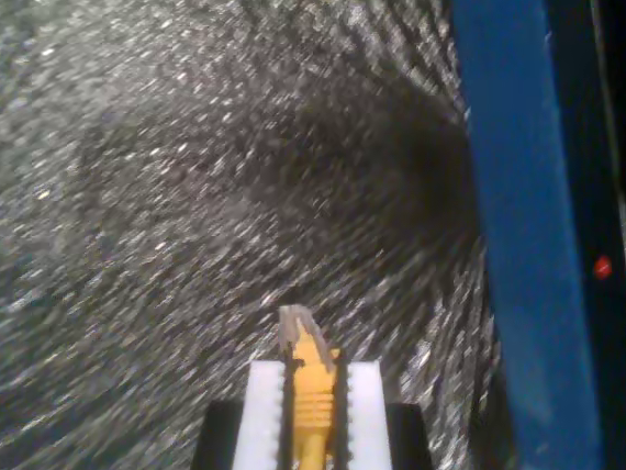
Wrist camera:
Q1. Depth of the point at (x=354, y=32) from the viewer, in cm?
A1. approx. 32.2 centimeters

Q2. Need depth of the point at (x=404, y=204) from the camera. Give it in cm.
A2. approx. 32.7 centimeters

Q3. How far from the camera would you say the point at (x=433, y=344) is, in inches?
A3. approx. 12.9 inches

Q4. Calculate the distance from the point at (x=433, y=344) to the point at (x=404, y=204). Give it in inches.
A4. approx. 2.7 inches

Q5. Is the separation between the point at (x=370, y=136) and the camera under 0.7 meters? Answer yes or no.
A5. yes

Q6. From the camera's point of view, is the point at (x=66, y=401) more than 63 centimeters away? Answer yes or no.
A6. no

